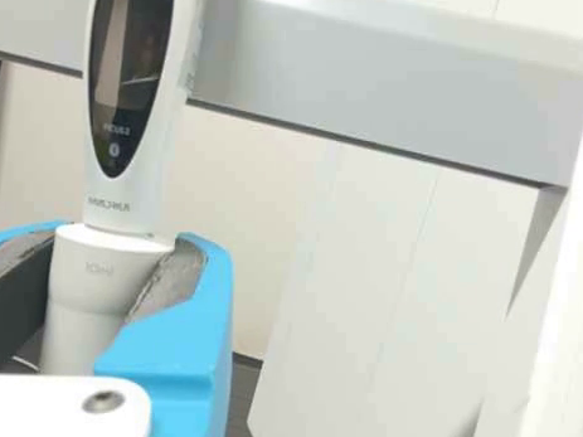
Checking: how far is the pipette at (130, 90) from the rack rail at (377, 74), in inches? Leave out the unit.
3.7
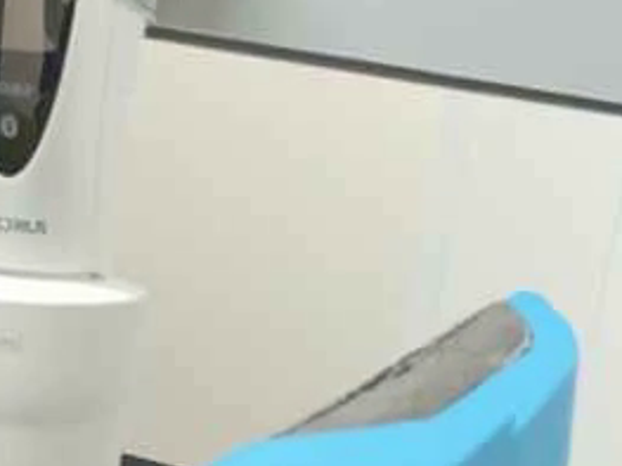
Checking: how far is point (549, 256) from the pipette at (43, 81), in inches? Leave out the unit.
8.7
